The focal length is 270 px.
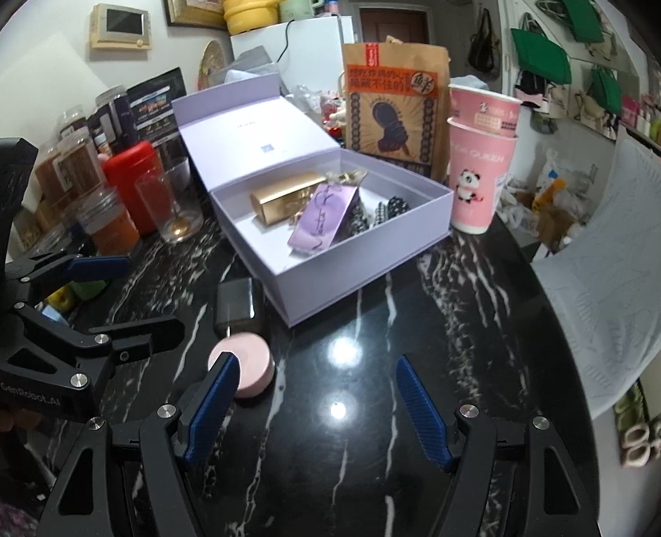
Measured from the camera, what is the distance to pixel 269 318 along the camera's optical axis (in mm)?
236

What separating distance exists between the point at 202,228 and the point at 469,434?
16.20 inches

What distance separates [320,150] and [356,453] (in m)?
0.400

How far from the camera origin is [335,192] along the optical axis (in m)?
0.301

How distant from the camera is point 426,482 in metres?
0.121

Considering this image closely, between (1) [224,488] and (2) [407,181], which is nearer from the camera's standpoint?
(1) [224,488]

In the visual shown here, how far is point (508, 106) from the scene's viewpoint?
18.8cm

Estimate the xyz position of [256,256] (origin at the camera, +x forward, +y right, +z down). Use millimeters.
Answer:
(217, -61, -10)

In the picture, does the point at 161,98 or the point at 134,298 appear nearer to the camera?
the point at 134,298

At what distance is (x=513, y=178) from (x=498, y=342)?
2.127m

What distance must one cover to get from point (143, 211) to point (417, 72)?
462mm

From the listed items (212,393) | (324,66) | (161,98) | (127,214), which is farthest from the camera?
(324,66)

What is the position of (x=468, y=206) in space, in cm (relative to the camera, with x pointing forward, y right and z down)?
(28.5, 16.4, -7.5)

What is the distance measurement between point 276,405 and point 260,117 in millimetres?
461

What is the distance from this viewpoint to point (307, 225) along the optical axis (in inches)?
11.47

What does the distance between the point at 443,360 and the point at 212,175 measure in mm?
366

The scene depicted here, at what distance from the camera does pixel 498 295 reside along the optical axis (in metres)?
0.230

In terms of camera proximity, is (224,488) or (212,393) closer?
(212,393)

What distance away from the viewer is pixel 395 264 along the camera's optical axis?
0.270 m

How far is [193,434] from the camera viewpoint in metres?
0.063

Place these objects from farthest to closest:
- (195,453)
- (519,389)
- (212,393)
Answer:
(519,389)
(212,393)
(195,453)

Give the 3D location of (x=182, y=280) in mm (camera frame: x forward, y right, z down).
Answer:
(288, -177, 13)

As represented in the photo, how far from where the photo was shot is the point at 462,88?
20.4 centimetres
